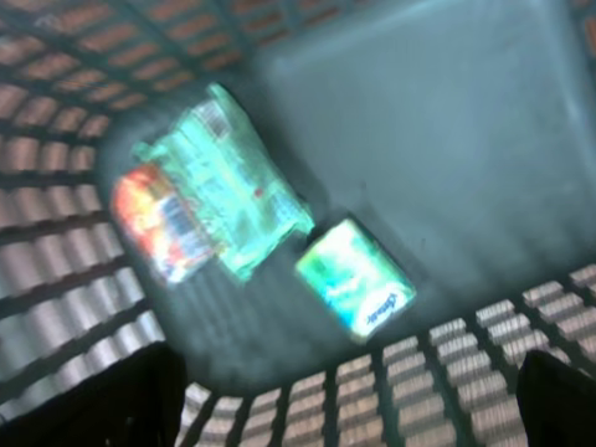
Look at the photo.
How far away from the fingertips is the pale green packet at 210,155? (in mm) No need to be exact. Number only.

224

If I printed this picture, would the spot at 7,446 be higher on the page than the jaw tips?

no

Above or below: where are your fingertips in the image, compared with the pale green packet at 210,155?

below

